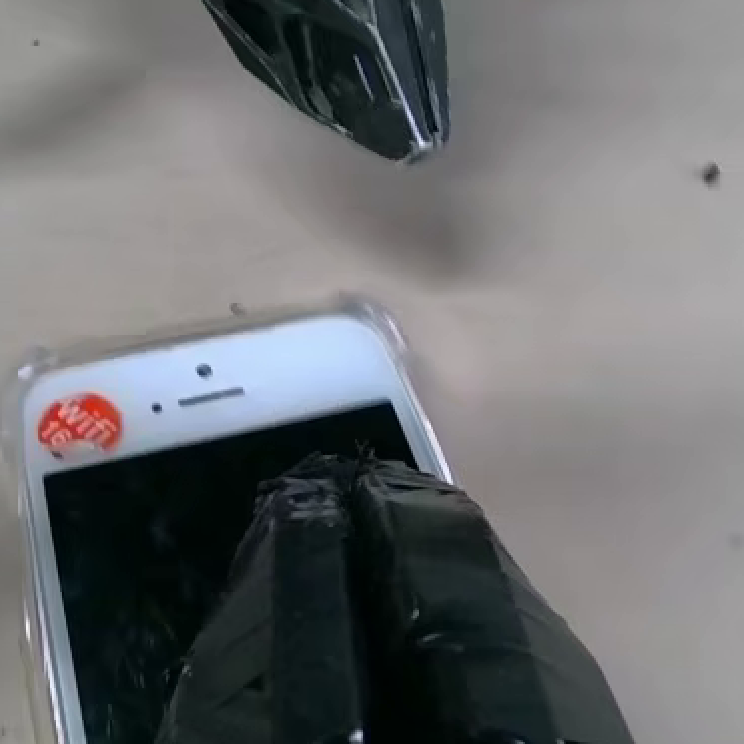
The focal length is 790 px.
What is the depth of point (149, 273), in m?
0.12
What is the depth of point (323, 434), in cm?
11.1
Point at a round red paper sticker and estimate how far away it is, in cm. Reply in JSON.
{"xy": [81, 422], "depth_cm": 11.1}
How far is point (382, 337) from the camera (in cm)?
11.8
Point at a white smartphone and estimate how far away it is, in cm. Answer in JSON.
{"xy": [147, 446], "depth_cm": 10.9}
